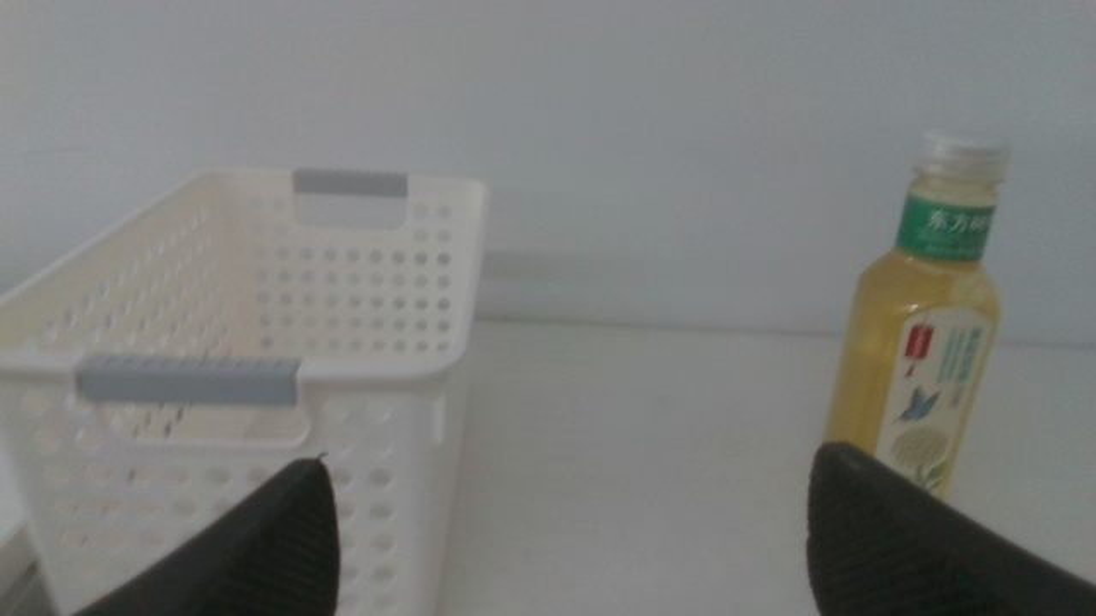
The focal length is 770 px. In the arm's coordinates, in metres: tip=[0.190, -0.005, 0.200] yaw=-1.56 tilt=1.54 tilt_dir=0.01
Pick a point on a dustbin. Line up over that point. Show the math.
Dustbin: pixel (379, 291)
Going straight down, the gripper lands: below the image
Error right in the image ≈ -0.111 m
Error up in the image ≈ 0.407 m
Image right, in the arm's axes = (cos(yaw), sin(yaw)) = (cos(-1.56), sin(-1.56)) = (0.011, -1.000)
Image up, in the arm's axes = (-sin(yaw), cos(yaw)) = (1.000, 0.011)
Move = error right × image right + error up × image up = -0.111 × (0.011, -1.000) + 0.407 × (1.000, 0.011) = (0.406, 0.115) m
New position = tip + move = (0.190, -0.005) + (0.406, 0.115) = (0.596, 0.110) m
Distance to move = √(0.406² + 0.115²) = 0.422 m
Lined up already (within 0.02 m)? 0.422 ≥ 0.02, so no
